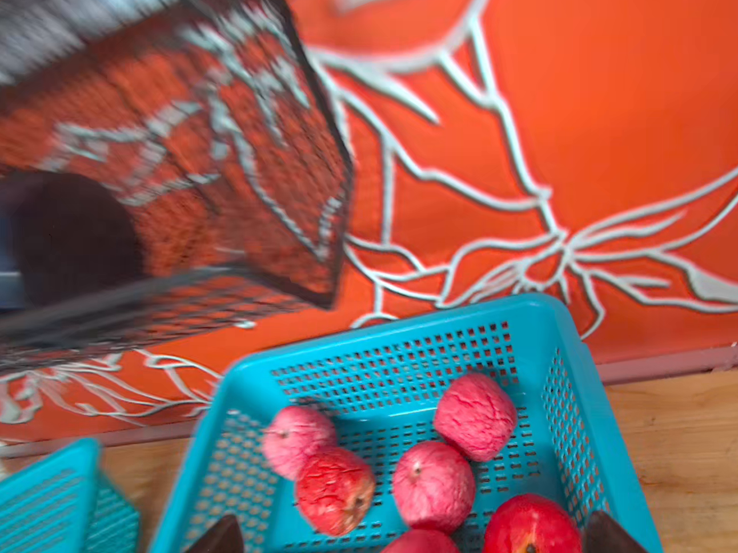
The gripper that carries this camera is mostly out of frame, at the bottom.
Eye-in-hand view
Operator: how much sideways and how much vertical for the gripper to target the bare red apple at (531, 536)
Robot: 7.9 centimeters right, then 15.7 centimeters down
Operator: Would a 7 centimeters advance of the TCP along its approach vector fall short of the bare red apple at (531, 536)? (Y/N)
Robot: Y
